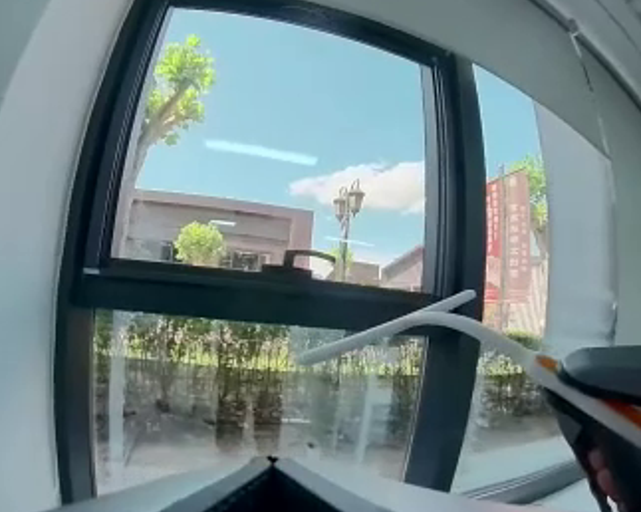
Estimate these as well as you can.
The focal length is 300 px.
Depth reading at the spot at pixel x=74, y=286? About 43.6 cm.
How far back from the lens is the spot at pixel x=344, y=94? About 76.8 cm.
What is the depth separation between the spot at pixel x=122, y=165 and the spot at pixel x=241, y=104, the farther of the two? About 13.9 cm.
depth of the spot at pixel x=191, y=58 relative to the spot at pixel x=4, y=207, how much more About 38.0 cm.
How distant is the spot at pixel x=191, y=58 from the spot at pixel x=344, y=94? About 38.7 cm.
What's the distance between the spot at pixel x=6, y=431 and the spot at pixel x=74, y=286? About 27.7 cm.
